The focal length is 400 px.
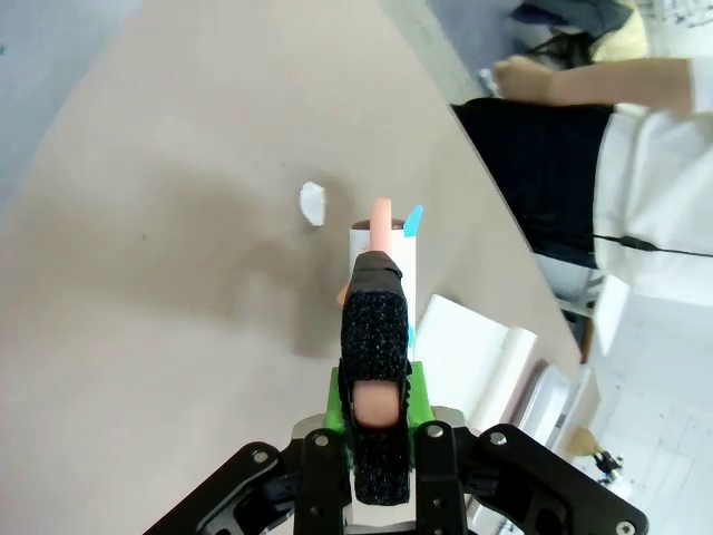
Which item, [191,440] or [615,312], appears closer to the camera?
[191,440]

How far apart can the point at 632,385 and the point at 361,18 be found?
4.28 metres

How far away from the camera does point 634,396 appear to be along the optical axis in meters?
3.29

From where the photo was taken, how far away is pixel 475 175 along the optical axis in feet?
1.29

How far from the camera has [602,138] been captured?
20.66 inches

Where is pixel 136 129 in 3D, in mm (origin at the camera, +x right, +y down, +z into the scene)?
(-116, -80, 171)

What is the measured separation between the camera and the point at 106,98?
0.507 ft

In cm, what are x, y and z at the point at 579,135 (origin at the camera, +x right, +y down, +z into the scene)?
(34.6, -24.5, 55.1)

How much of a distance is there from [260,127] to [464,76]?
1915 mm

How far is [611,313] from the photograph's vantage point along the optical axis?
4.352ft

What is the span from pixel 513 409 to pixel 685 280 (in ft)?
1.28

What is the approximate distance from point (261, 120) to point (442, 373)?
28.2 centimetres

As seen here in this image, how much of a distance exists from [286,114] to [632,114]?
0.56 metres

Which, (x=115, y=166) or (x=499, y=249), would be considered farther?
(x=499, y=249)

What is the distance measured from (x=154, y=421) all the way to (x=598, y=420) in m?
4.22

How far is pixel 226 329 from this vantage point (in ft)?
0.80

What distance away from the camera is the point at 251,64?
0.20 meters

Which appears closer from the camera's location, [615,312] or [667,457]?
[615,312]

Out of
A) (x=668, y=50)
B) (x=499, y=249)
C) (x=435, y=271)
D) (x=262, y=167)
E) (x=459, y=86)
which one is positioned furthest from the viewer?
(x=668, y=50)

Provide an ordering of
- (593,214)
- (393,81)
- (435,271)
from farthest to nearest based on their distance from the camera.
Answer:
(593,214)
(435,271)
(393,81)

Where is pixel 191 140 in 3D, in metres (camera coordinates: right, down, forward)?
(-0.094, -0.080, 0.194)

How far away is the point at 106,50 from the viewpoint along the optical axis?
0.475 ft

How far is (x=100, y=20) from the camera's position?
136 millimetres
